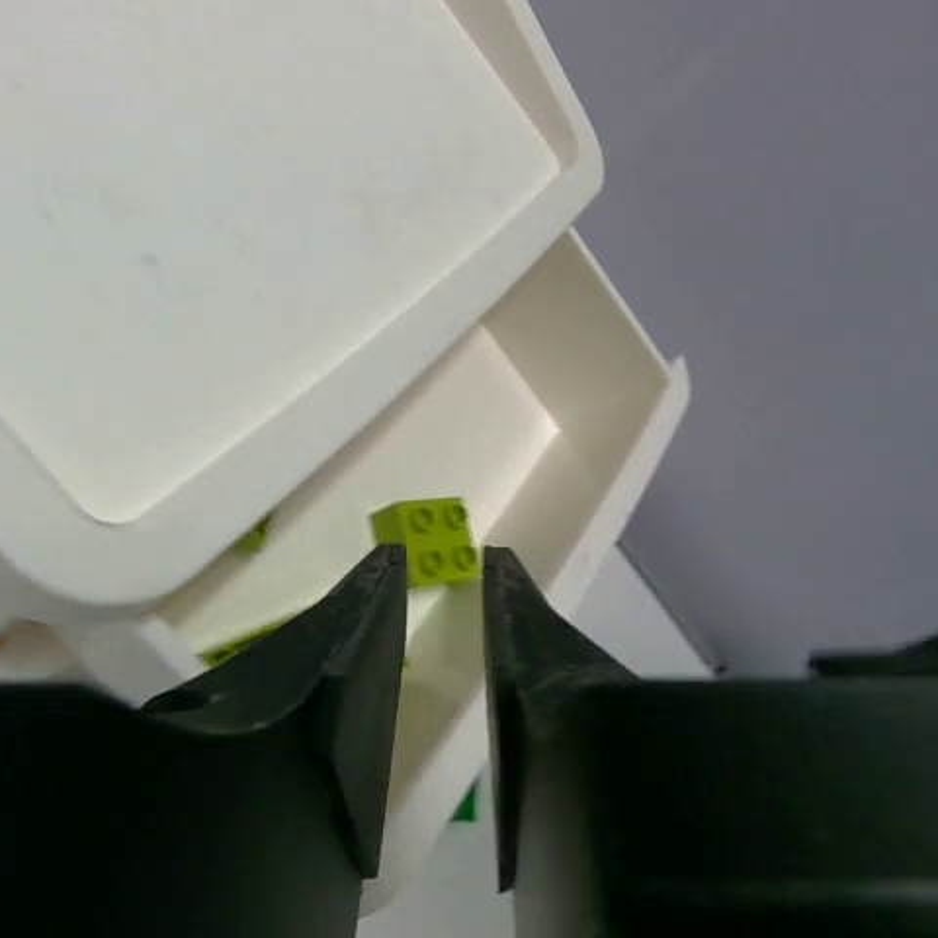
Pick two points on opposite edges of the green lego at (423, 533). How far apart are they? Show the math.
Actual span ~ 3.1 cm
Edges: (419, 501), (431, 584)
Span in the image = sqrt((431 - 419)**2 + (584 - 501)**2) = 84 px
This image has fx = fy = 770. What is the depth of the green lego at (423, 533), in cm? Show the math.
Depth = focal length * actual span / span in the image = 770 * 3.1 / 84 = 28.4 cm
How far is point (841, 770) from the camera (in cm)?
3.3
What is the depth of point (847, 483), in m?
0.574
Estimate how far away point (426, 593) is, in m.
0.284
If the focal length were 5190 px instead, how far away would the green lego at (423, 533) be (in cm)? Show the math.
Depth = focal length * actual span / span in the image = 5190 * 3.1 / 84 = 191.5 cm
